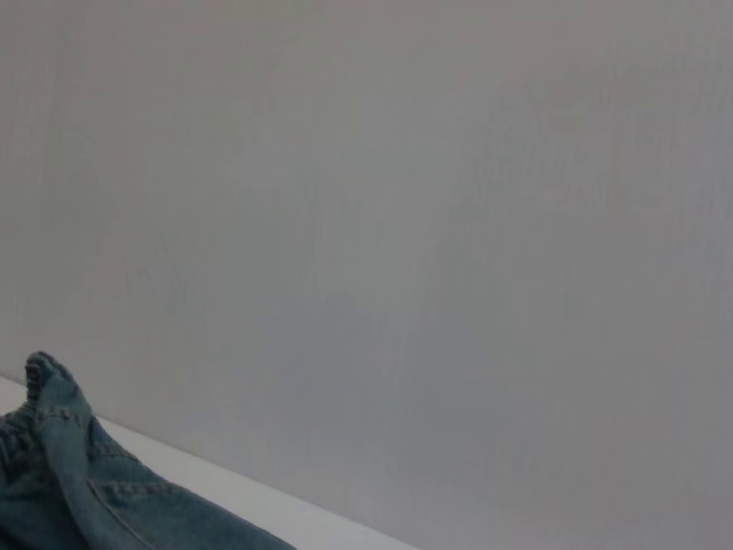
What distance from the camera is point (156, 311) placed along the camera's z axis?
57.0 cm

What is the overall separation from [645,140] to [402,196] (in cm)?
14.9

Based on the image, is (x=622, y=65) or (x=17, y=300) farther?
(x=17, y=300)

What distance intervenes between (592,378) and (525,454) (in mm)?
63

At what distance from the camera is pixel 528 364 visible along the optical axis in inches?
16.31

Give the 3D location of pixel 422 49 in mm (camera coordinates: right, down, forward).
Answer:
(30, -143, 440)

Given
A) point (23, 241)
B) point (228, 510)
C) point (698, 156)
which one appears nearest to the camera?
point (698, 156)

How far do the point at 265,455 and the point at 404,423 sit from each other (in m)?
0.124

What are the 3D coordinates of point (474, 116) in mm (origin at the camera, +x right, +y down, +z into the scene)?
(61, -98, 424)

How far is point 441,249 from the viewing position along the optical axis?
17.28 inches

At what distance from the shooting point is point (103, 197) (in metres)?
0.594

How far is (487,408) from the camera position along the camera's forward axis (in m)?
0.428

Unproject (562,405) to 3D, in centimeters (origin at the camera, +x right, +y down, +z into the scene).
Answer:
(11.0, 7.5, 40.5)

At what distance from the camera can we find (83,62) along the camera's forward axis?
1.962ft

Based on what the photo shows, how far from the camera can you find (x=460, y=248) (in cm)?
43.2

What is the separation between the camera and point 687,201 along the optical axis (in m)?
0.369

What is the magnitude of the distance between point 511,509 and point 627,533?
6.6 cm

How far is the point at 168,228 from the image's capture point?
1.827 ft

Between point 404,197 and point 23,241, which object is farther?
point 23,241

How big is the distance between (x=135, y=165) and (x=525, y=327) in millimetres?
348

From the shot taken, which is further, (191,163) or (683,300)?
(191,163)

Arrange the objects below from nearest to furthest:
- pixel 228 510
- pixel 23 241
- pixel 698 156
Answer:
pixel 698 156 → pixel 228 510 → pixel 23 241

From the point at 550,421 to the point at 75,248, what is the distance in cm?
43.5
